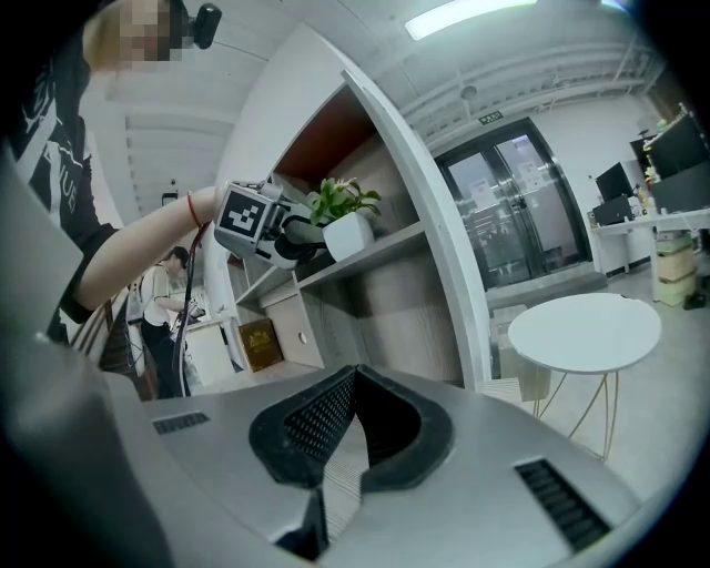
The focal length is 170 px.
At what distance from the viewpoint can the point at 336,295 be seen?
37.9cm

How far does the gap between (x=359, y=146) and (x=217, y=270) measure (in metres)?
2.101

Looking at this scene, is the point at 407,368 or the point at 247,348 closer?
the point at 407,368

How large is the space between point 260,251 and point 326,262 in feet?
0.609

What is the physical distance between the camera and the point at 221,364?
3.248 feet

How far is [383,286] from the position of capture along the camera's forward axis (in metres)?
0.350

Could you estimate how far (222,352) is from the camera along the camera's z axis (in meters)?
1.025

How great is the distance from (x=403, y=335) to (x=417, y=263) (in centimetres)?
15.3

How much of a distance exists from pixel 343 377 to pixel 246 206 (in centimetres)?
20.1

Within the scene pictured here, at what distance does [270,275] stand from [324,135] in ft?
1.147

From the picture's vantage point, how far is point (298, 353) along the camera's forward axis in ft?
2.097

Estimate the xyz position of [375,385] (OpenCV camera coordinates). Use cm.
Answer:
(1.1, 5.8, 8.6)

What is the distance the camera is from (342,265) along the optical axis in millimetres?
238

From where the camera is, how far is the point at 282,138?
537 millimetres

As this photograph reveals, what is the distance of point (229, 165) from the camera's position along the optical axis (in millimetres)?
1085

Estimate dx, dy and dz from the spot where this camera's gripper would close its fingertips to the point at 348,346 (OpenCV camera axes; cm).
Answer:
(-1.0, 9.4, 26.2)

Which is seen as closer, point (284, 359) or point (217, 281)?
point (284, 359)

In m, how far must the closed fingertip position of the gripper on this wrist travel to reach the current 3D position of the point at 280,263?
0.164

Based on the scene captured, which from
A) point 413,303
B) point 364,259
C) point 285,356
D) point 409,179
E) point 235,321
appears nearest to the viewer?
point 409,179

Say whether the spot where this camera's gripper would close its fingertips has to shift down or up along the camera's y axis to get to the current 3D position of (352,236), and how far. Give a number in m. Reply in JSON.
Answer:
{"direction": "up", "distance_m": 0.122}

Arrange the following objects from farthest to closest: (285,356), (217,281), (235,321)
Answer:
(217,281)
(235,321)
(285,356)

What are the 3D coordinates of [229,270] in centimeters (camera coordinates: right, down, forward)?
(-62.8, -6.2, 71.2)

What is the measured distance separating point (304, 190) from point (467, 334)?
1.451 ft

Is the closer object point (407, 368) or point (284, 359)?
point (407, 368)

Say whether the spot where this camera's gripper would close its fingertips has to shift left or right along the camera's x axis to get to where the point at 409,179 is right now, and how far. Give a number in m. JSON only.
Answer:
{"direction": "right", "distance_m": 0.063}

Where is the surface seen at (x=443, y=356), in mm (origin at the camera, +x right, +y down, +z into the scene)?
(169, 144, 289)

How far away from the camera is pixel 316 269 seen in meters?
0.353
